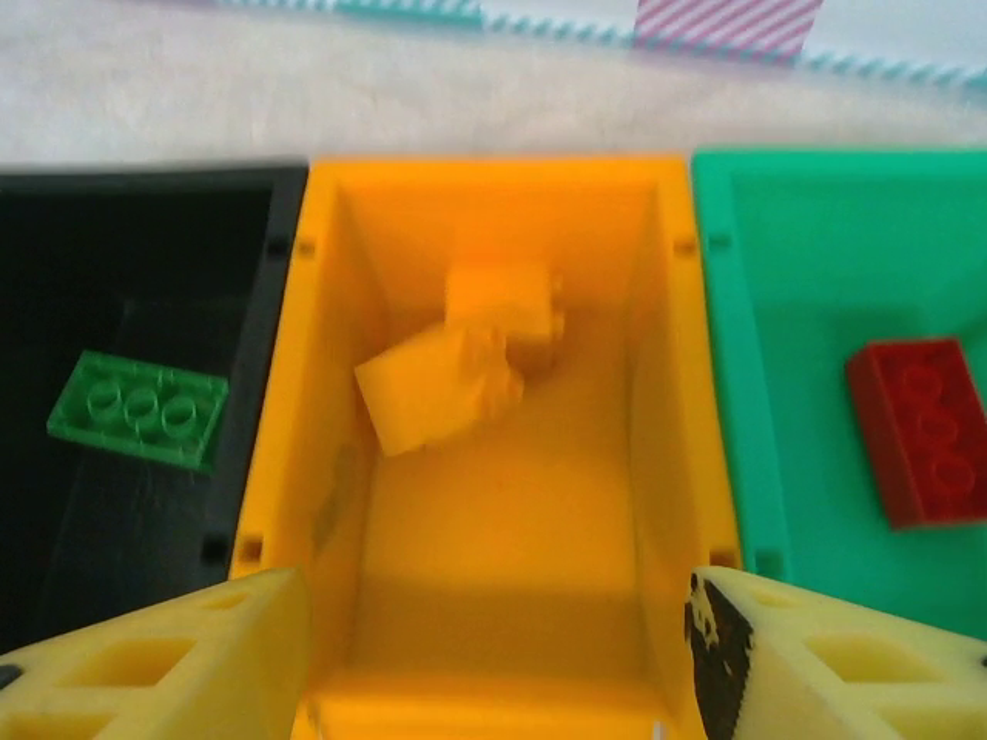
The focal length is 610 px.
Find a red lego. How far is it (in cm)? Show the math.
Location: (921, 429)
Edge pixels: (903, 341), (947, 522)
Size in pixels = sqrt((947 - 903)**2 + (522 - 341)**2) = 186 px
Real size ~ 6.3 cm
Distance from the camera = focal length * real size / size in pixels = 610 * 6.3 / 186 = 20.7 cm
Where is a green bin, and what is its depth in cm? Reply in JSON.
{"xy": [804, 278], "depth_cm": 22.8}
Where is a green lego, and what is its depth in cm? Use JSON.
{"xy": [139, 409], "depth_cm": 22.9}
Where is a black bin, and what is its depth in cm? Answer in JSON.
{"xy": [153, 182], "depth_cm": 19.9}
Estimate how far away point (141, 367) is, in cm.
23.2
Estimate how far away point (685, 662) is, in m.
0.151
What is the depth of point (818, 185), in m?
0.184
